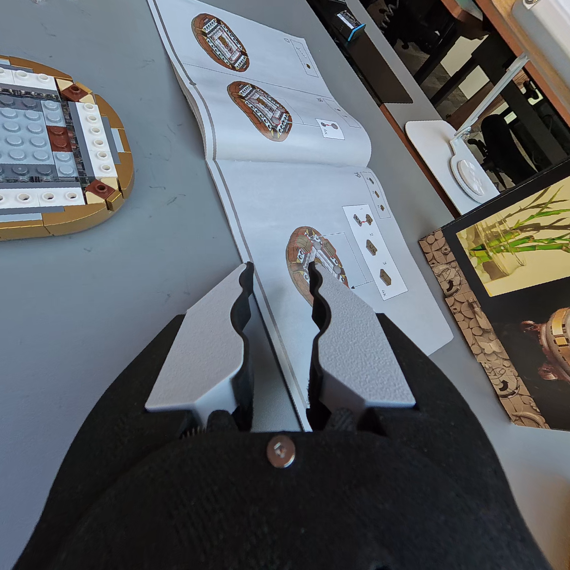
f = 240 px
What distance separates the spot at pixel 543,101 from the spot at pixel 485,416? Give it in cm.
160.7
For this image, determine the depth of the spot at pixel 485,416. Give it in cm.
20.9
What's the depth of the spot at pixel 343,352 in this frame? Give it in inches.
3.0
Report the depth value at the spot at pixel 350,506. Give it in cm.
4.3
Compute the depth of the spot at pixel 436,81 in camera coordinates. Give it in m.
2.698
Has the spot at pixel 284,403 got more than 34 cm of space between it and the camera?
no
